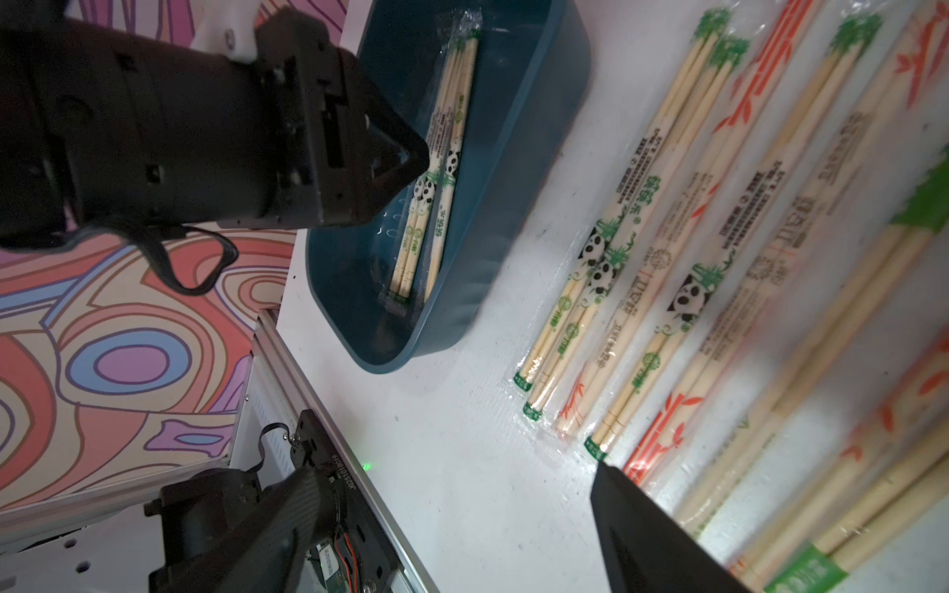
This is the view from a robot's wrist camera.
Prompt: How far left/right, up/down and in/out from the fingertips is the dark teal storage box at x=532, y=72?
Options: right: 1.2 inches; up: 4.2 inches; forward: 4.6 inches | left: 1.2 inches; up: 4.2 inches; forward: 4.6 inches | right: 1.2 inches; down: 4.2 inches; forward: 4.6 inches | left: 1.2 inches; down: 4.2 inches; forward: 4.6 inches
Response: right: 1.2 inches; up: 4.2 inches; forward: 4.6 inches

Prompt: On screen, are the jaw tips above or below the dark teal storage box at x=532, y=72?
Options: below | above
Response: below

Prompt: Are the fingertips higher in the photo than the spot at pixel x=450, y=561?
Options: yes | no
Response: yes

